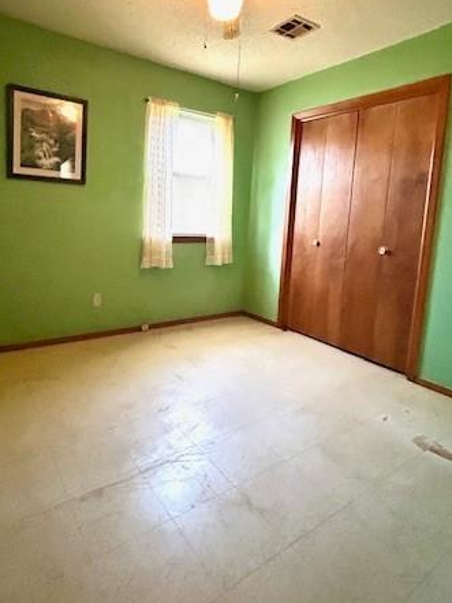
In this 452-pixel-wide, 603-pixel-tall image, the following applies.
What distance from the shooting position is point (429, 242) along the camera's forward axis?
256 centimetres

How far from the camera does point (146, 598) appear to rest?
1170 millimetres

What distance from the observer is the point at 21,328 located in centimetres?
269

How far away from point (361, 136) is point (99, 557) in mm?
3080

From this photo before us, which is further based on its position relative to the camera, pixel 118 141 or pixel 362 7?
pixel 118 141

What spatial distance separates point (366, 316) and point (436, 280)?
1.99ft

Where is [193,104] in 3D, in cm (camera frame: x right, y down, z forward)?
(-32, -191, 313)

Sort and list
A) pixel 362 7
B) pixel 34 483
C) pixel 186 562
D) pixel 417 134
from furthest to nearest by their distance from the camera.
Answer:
pixel 417 134, pixel 362 7, pixel 34 483, pixel 186 562

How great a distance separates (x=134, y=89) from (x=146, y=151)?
53 cm

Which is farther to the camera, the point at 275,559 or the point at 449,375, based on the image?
the point at 449,375

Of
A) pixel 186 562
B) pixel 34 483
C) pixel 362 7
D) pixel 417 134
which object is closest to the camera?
pixel 186 562

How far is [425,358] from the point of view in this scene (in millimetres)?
2713

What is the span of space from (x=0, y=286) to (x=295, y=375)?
2.29 m

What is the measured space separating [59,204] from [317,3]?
226 cm

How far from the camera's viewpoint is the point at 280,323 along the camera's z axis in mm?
3732

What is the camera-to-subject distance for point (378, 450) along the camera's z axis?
77.6 inches

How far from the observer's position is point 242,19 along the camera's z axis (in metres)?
2.11

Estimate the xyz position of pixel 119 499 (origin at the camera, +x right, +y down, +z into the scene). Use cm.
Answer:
(-43, 75, 149)

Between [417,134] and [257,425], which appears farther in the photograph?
[417,134]

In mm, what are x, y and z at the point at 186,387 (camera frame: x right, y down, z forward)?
(-273, 534, 2417)

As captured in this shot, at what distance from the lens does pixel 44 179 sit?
8.21 ft

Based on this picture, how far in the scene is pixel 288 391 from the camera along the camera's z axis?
2.49 m

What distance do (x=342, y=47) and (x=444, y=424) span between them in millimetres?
2642
